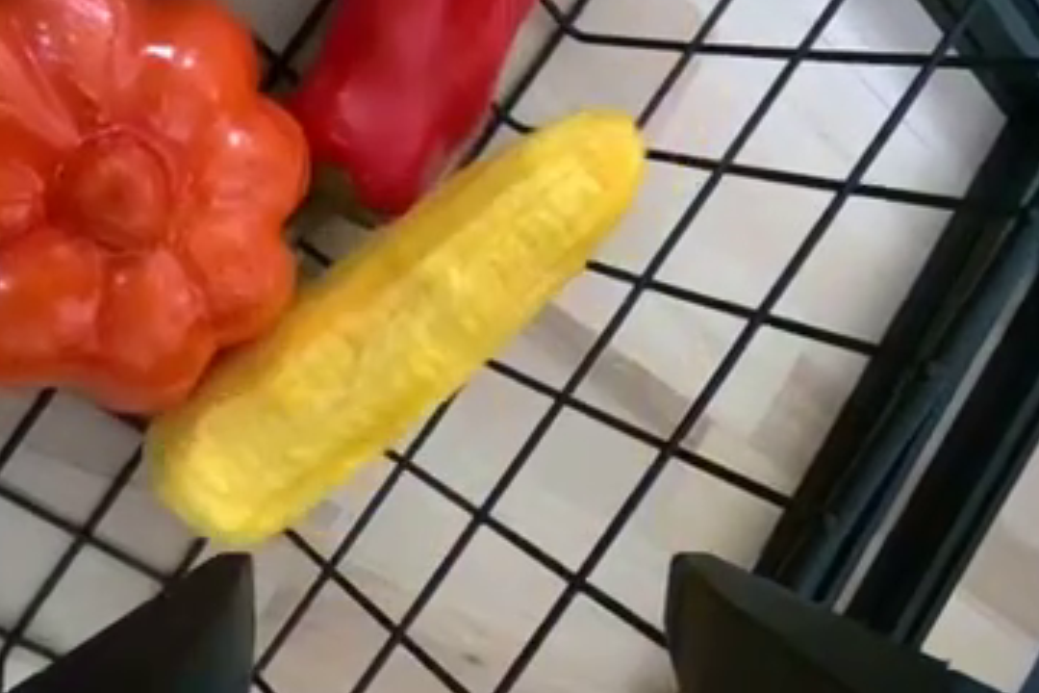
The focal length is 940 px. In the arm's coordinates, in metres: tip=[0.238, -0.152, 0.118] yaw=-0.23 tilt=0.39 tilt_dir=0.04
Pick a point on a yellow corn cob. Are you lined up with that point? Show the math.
Yellow corn cob: at (402, 321)
Going straight down, the gripper lands at: (293, 435)
Error right in the picture ≈ 0.020 m
Error up in the picture ≈ 0.022 m
Picture right, in the arm's axes = (cos(yaw), sin(yaw)) = (cos(-0.23), sin(-0.23)) = (0.974, -0.228)
Picture up, in the arm's axes = (-sin(yaw), cos(yaw)) = (0.228, 0.974)
Move = error right · picture right + error up · picture up = 0.020 · (0.974, -0.228) + 0.022 · (0.228, 0.974) = (0.024, 0.017) m
Target = tip + move = (0.238, -0.152) + (0.024, 0.017) = (0.262, -0.135) m
Distance to move = √(0.024² + 0.017²) = 0.029 m
Lined up (within 0.02 m)? 0.029 ≥ 0.02, so no
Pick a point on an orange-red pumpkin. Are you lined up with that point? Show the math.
Orange-red pumpkin: at (70, 174)
Going straight down, the gripper lands at: (293, 435)
Error right in the picture ≈ -0.039 m
Error up in the picture ≈ 0.049 m
Picture right, in the arm's axes = (cos(yaw), sin(yaw)) = (cos(-0.23), sin(-0.23)) = (0.974, -0.228)
Picture up, in the arm's axes = (-sin(yaw), cos(yaw)) = (0.228, 0.974)
Move = error right · picture right + error up · picture up = -0.039 · (0.974, -0.228) + 0.049 · (0.228, 0.974) = (-0.027, 0.057) m
Target = tip + move = (0.238, -0.152) + (-0.027, 0.057) = (0.211, -0.095) m
Distance to move = √((-0.027)² + 0.057²) = 0.063 m
Lined up (within 0.02 m)? 0.063 ≥ 0.02, so no
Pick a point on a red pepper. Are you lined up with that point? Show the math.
Red pepper: at (417, 50)
Going straight down, the gripper lands at: (293, 435)
Error right in the picture ≈ 0.030 m
Error up in the picture ≈ 0.075 m
Picture right, in the arm's axes = (cos(yaw), sin(yaw)) = (cos(-0.23), sin(-0.23)) = (0.974, -0.228)
Picture up, in the arm's axes = (-sin(yaw), cos(yaw)) = (0.228, 0.974)
Move = error right · picture right + error up · picture up = 0.030 · (0.974, -0.228) + 0.075 · (0.228, 0.974) = (0.046, 0.066) m
Target = tip + move = (0.238, -0.152) + (0.046, 0.066) = (0.284, -0.086) m
Distance to move = √(0.046² + 0.066²) = 0.080 m
Lined up (within 0.02 m)? 0.080 ≥ 0.02, so no
